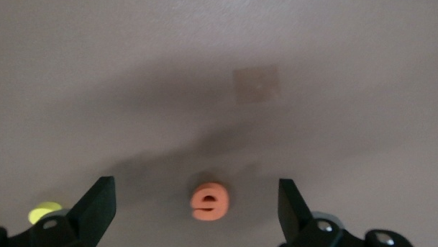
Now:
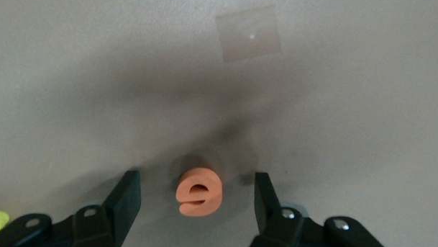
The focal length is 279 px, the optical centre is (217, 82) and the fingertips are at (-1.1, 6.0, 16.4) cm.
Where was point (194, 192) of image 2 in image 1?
[205, 201]
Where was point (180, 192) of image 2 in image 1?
[194, 200]
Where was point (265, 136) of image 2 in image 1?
[272, 158]
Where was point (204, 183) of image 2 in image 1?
[214, 195]
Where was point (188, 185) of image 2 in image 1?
[201, 195]
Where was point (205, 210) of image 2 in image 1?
[213, 216]
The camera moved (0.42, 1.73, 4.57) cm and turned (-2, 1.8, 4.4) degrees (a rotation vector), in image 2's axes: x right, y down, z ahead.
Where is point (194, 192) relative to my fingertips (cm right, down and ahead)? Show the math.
Match in image 1: (205, 201)
Lens distortion: small
Without the rotation = (205, 201) rotated by (2, -1.8, -4.4) degrees = (205, 191)
Disparity in x = 205 − 194 = 11 px
Pixels from centre = 205 − 217 = -12 px
Depth = (focal length × move right − pixels from centre × move ahead) ÷ disparity = (279 × 0.42 − (-12) × 4.57) ÷ 11 = (117.18 − (-54.84)) ÷ 11 = 172.02 ÷ 11 = 15.6 cm
Right of the camera = (x − centre x) × depth ÷ focal length = (194 − 217) × 15.6 ÷ 279 = -1.3 cm
Down from the camera = (y − centre y) × depth ÷ focal length = (192 − 82) × 15.6 ÷ 279 = 6.2 cm
From the fingertips = (right, down, depth) − fingertips = (-1.3, 6.2, 15.6) − (-1.1, 6.0, 16.4) = (-0.2, 0.2, -0.8) cm
Between the fingers? yes
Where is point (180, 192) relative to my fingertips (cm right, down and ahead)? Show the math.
Match in image 1: (194, 200)
Lens distortion: small
Without the rotation = (194, 200) rotated by (2, -1.8, -4.4) degrees = (194, 191)
Disparity in x = 194 − 180 = 14 px
Pixels from centre = 194 − 217 = -23 px
Depth = (focal length × move right − pixels from centre × move ahead) ÷ disparity = (279 × 0.42 − (-23) × 4.57) ÷ 14 = (117.18 − (-105.11)) ÷ 14 = 222.29 ÷ 14 = 15.9 cm
Right of the camera = (x − centre x) × depth ÷ focal length = (180 − 217) × 15.9 ÷ 279 = -2.1 cm
Down from the camera = (y − centre y) × depth ÷ focal length = (192 − 82) × 15.9 ÷ 279 = 6.3 cm
From the fingertips = (right, down, depth) − fingertips = (-2.1, 6.3, 15.9) − (-1.1, 6.0, 16.4) = (-1.0, 0.3, -0.5) cm
Between the fingers? yes
